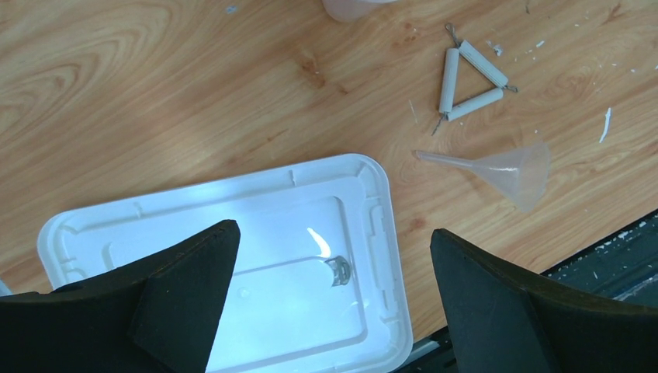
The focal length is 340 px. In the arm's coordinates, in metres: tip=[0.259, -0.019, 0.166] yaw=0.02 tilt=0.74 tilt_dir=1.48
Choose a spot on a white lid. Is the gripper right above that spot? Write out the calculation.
White lid: pixel (305, 325)
Going straight down, the gripper lands at: (319, 187)
Gap right in the picture: about -0.012 m
Gap up in the picture: about -0.137 m
Picture right, in the arm's axes = (cos(yaw), sin(yaw)) = (cos(0.02), sin(0.02)) = (1.000, 0.020)
Picture up, in the arm's axes = (-sin(yaw), cos(yaw)) = (-0.020, 1.000)
Move = gap right * picture right + gap up * picture up = -0.012 * (1.000, 0.020) + (-0.137) * (-0.020, 1.000) = (-0.009, -0.137) m
Target = tip + move = (0.259, -0.019) + (-0.009, -0.137) = (0.250, -0.156) m
Distance to move = sqrt((-0.009)^2 + (-0.137)^2) = 0.137 m
Lined up (within 0.02 m)? 0.137 >= 0.02, so no
